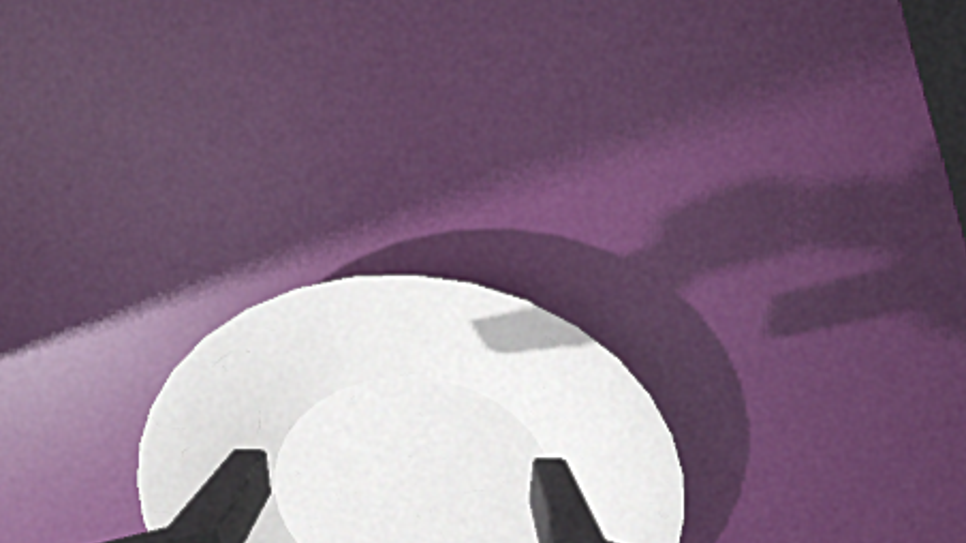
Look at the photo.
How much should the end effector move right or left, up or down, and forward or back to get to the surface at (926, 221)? 158 mm to the right, 55 mm up and 51 mm forward.
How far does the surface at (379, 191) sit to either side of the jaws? 10 mm to the left.
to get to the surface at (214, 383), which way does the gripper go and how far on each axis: 65 mm to the left, 4 mm up and 43 mm forward.
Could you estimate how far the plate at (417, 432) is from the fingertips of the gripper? ~60 mm.
